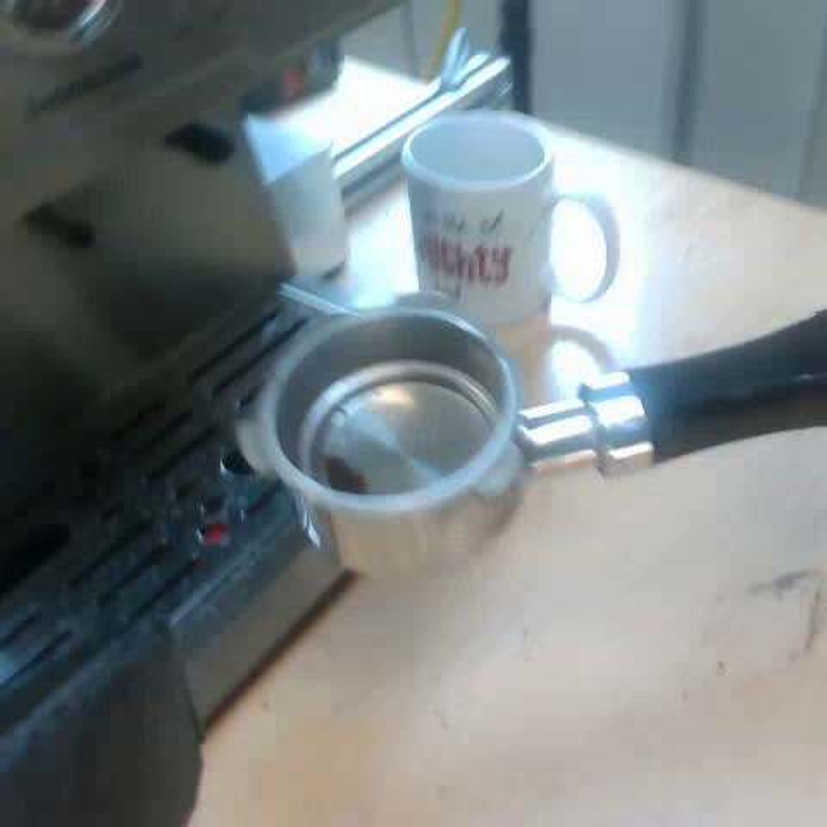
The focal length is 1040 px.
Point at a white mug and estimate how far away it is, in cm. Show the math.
Position in the image: (479, 167)
Edges: (498, 112), (526, 315)
Size in the image = sqrt((526 - 498)^2 + (315 - 112)^2) = 205 px
True size: about 11.5 cm
Distance = focal length * true size / size in the image = 1040 * 11.5 / 205 = 58.3 cm
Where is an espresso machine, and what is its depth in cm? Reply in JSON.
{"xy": [162, 567], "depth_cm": 40.2}
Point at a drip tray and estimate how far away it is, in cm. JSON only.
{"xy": [159, 526], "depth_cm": 41.7}
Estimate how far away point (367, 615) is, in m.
0.46
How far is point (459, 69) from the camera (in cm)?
76.5
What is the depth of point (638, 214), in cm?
69.8
